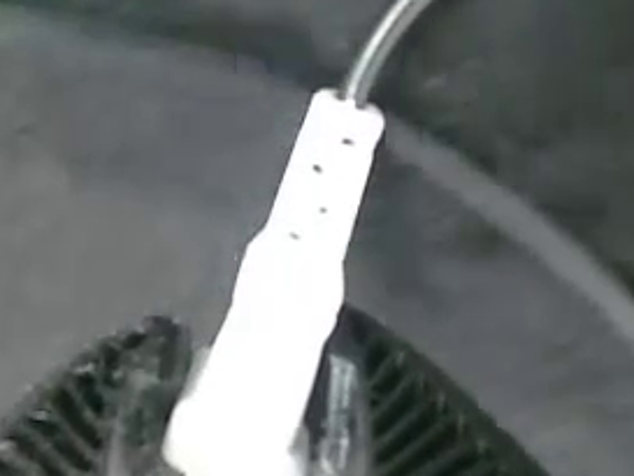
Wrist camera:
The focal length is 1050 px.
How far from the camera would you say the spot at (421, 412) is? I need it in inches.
4.4

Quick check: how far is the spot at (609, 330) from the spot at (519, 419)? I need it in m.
0.023

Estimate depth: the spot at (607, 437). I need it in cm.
15.4

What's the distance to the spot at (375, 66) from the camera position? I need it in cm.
11.4

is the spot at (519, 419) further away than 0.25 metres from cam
No

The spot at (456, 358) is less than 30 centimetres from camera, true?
Yes

